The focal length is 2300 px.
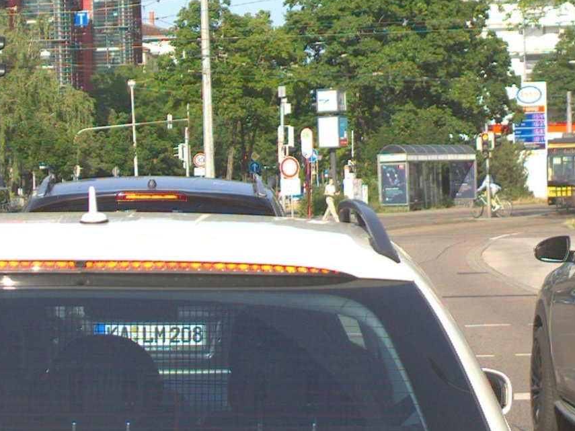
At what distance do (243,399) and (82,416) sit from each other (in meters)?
0.27

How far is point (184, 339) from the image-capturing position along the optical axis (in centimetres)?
370

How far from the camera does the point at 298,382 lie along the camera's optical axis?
141 inches

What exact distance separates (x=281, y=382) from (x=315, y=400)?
7 centimetres

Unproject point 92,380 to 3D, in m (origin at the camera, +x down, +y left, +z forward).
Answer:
(0.25, 0.30, 3.51)

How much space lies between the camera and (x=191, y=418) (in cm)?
350

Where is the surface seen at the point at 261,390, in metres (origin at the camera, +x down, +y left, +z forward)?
(0.27, 0.04, 3.53)

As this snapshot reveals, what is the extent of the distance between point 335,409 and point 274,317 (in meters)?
0.19

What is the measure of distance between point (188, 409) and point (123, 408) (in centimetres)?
12

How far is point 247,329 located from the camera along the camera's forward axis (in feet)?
12.0

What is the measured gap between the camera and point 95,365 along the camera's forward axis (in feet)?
11.6

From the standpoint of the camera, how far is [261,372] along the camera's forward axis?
3589 millimetres

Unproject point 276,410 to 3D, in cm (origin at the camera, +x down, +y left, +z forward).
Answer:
(31, 2, 366)

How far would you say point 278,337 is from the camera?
12.0 ft

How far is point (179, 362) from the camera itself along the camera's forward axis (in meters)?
3.48

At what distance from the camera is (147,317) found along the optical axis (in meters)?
3.62

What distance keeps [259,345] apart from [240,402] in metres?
0.12

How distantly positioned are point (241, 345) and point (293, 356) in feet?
0.28
